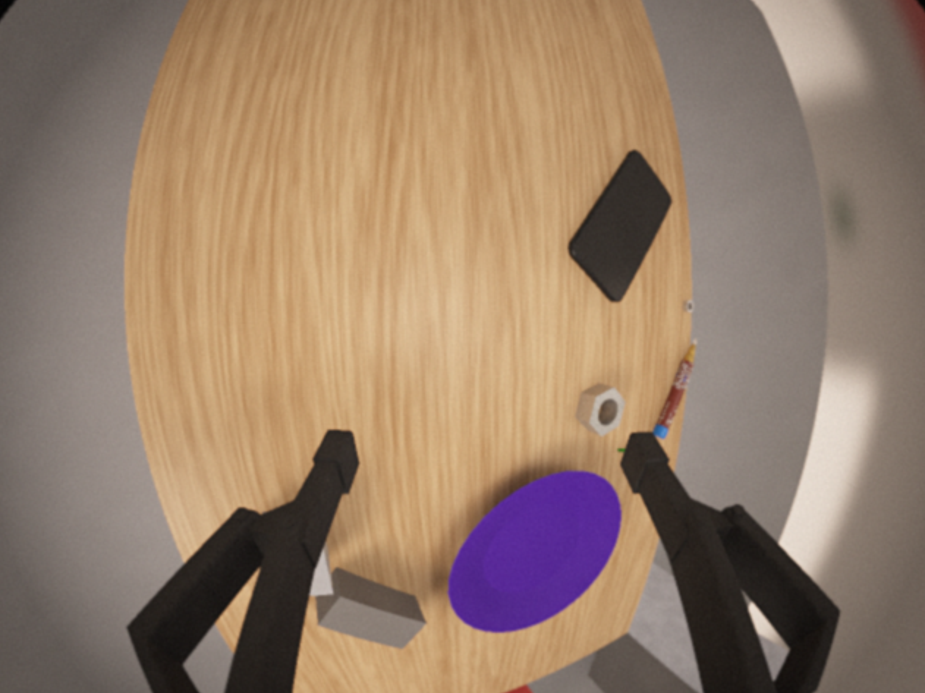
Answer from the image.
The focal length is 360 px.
the marker forward offset from the gripper tips along the gripper's pointing direction	8 in
Camera frame vertical offset sign from the tool axis for the block at <370, 610>	down
the marker lateral side vs the fingertips	right
lateral gap from the gripper to the block at <370, 610>	3 in to the left
lens-to-phone distance	11 in
finger alignment to the plate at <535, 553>	2 in to the right and 9 in down
